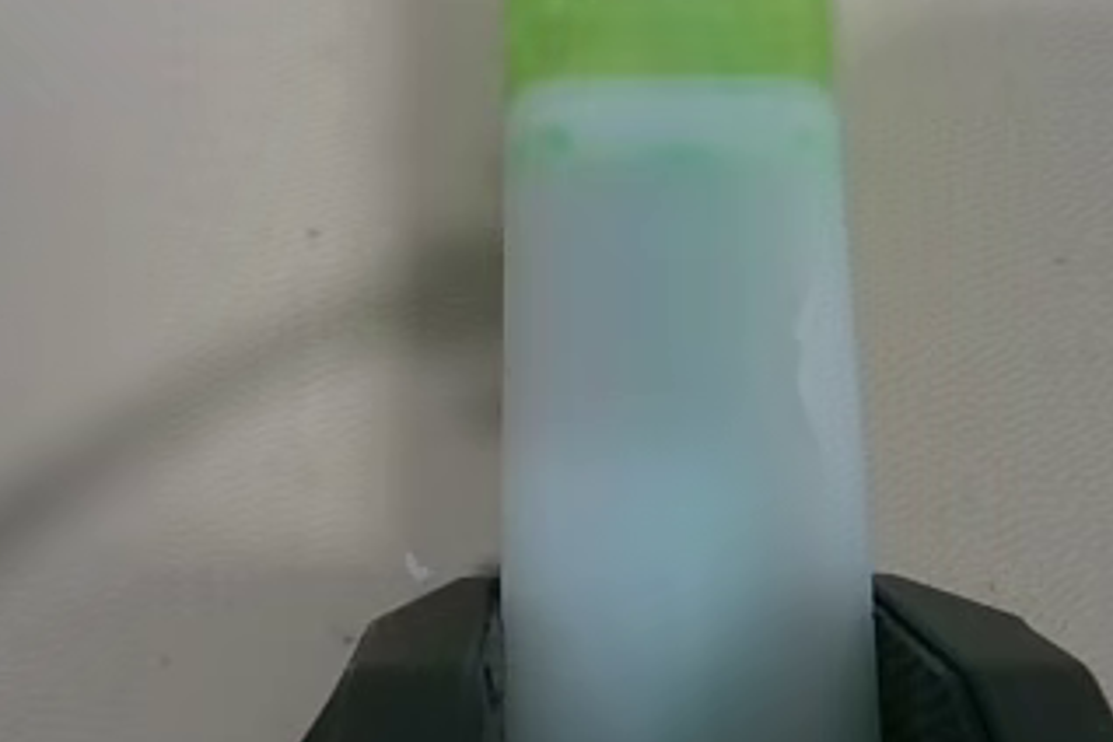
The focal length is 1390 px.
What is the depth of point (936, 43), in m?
0.11
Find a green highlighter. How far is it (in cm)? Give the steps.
Location: (673, 579)
Edges: (505, 498), (862, 498)
Apparent size = 862 - 505 = 357 px
True size: about 2.4 cm
Distance = focal length * true size / apparent size = 1390 * 2.4 / 357 = 9.3 cm
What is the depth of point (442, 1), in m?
0.11
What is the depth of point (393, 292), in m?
0.11
